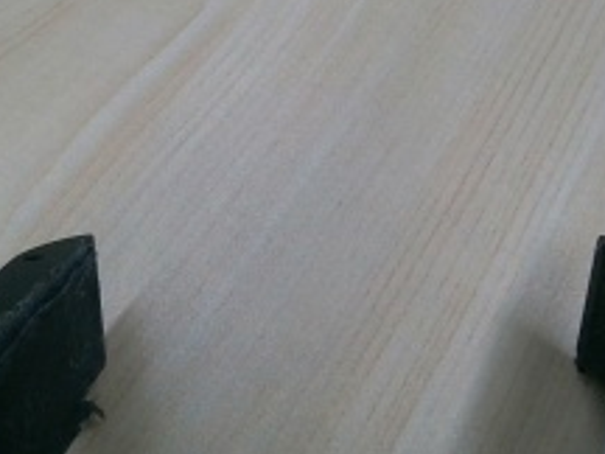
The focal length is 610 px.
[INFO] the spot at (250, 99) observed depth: 13.1cm
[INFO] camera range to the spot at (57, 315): 7.5cm
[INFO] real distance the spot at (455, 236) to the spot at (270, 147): 4.1cm
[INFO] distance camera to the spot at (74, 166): 12.2cm
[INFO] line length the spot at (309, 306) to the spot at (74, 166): 5.6cm
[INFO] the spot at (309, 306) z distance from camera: 10.9cm
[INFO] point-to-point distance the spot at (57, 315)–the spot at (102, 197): 4.8cm
